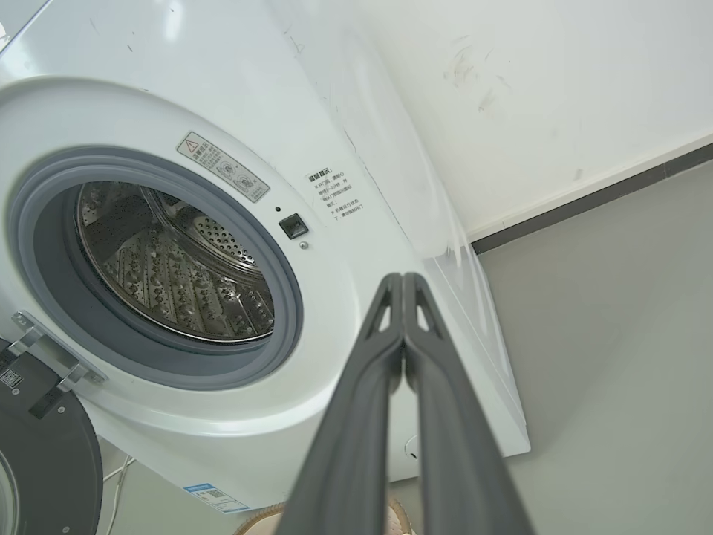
What distance separates the surface at x=73, y=473 from the camera? Answer: 50.8 cm
Of the two, the surface at x=468, y=116 and the surface at x=596, y=476, which is closest to the camera? Answer: The surface at x=596, y=476
Is the surface at x=231, y=147 at a shallower depth than the surface at x=122, y=267? Answer: Yes
